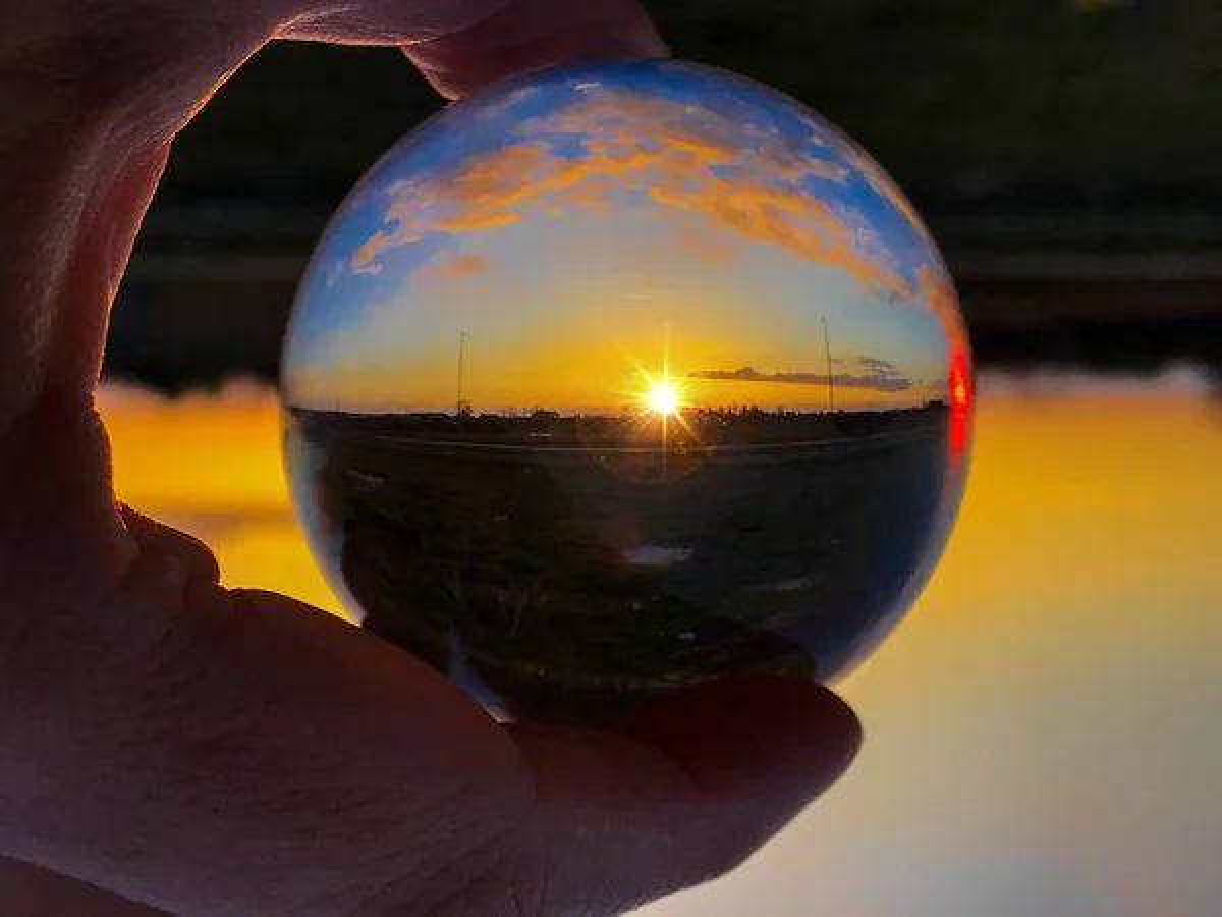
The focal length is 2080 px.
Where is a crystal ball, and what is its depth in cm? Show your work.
Location: (624, 392)
Edges: (288, 410), (966, 373)
Size in the image = √((966 − 288)² + (410 − 373)²) = 679 px
Actual size ≈ 7.9 cm
Distance from the camera = focal length × actual size ÷ size in the image = 2080 × 7.9 ÷ 679 = 24.2 cm
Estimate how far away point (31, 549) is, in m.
0.197
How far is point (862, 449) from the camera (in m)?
0.245
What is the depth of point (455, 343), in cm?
23.8
